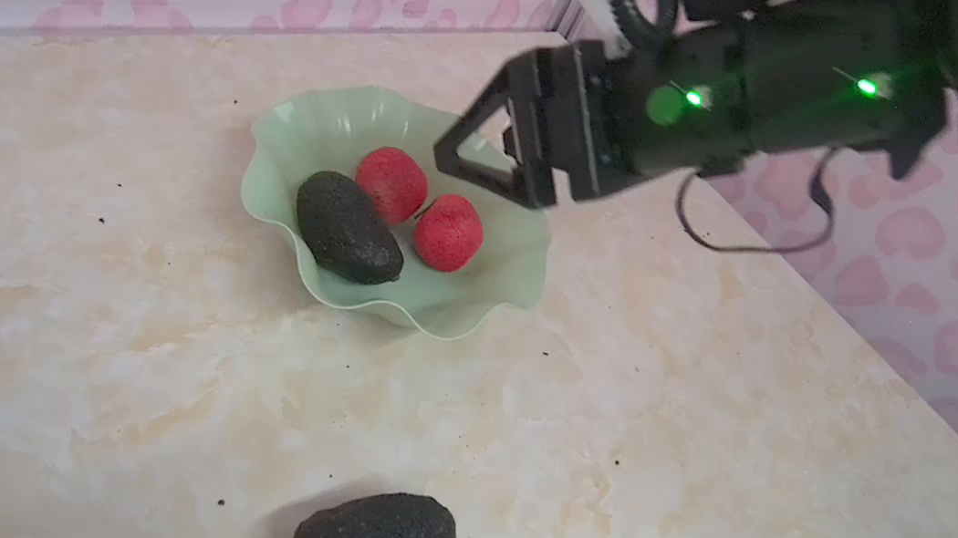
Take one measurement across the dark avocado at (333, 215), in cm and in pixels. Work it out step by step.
Physical size ≈ 8.5 cm
Edges: (309, 177), (377, 282)
Size in pixels = sqrt((377 - 309)^2 + (282 - 177)^2) = 125 px
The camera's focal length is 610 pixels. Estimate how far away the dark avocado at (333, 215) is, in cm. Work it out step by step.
Distance = focal length * physical size / size in pixels = 610 * 8.5 / 125 = 41.5 cm
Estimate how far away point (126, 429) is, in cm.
33.1
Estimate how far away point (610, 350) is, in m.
0.502
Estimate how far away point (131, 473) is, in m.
0.319
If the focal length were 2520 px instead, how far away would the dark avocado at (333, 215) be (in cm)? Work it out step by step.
Distance = focal length * physical size / size in pixels = 2520 * 8.5 / 125 = 171.4 cm
